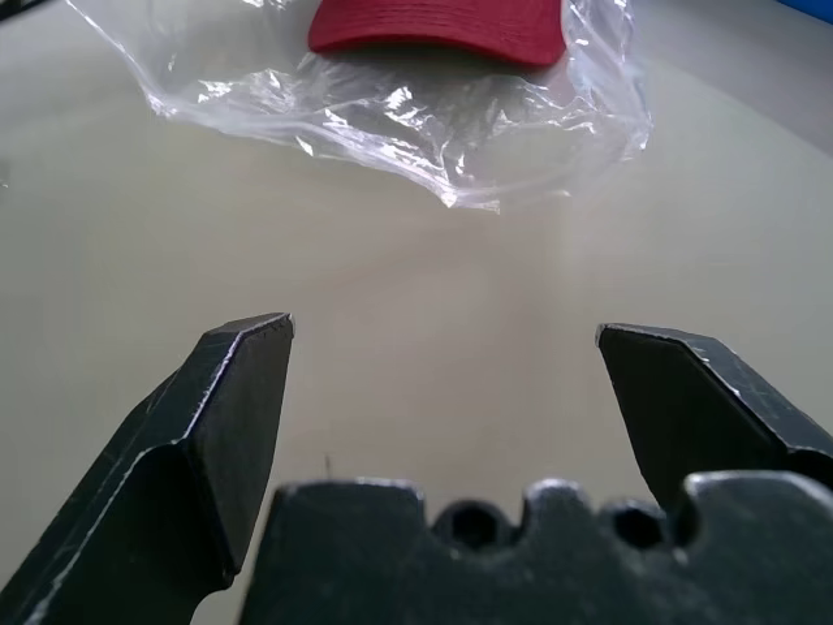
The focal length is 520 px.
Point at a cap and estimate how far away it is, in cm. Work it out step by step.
Pixel: (518, 31)
Endpoints: (309, 33), (561, 33)
Span in the image = 561 - 309 = 252 px
True span ≈ 12.6 cm
Distance = focal length × true span / span in the image = 520 × 12.6 / 252 = 26.0 cm
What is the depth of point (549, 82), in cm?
23.2
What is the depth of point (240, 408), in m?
0.07
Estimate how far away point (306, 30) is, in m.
0.27
